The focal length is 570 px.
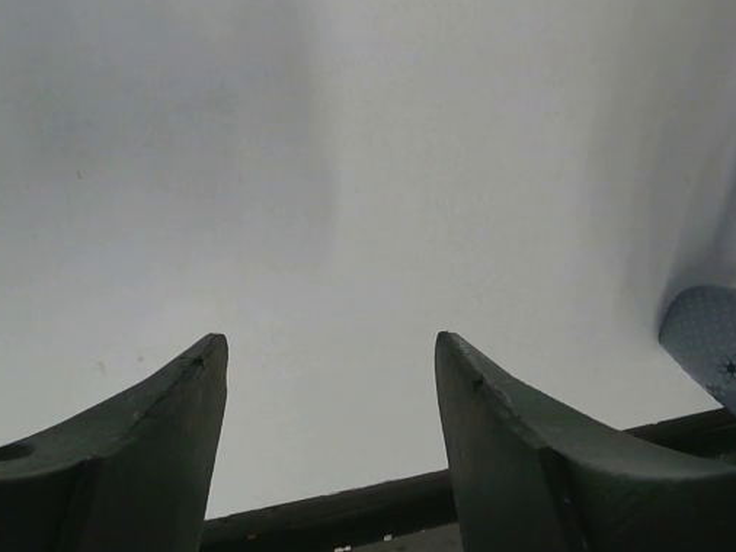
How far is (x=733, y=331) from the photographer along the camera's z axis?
0.942 feet

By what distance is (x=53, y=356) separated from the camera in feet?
0.684

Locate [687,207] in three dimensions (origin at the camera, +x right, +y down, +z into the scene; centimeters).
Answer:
(16.3, -3.5, 29.7)

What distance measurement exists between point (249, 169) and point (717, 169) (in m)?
0.236

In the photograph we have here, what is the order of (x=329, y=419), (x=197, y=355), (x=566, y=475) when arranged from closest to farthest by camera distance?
(x=566, y=475) → (x=197, y=355) → (x=329, y=419)

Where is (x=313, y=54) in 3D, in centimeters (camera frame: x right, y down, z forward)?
(-1.9, -7.8, 19.9)

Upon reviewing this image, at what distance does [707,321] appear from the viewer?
302 millimetres

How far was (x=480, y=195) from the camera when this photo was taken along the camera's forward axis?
24.9 centimetres

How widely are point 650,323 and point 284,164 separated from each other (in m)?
0.231

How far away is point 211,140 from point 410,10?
3.36 inches

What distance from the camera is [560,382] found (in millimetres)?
319

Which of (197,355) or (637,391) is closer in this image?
(197,355)

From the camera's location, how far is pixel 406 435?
11.55 inches

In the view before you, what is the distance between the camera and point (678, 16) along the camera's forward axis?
0.248 metres

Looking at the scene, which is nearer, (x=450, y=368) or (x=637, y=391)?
(x=450, y=368)

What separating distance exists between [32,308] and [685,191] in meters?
0.301

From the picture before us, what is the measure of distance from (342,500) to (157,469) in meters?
0.226

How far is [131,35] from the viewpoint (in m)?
0.176

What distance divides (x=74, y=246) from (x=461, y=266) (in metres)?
0.160

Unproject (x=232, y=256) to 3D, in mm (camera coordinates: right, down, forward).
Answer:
(-53, -8, 219)

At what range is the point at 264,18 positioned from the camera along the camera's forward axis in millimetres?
188

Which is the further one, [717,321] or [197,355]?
[717,321]

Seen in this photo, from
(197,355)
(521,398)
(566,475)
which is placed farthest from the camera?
(197,355)
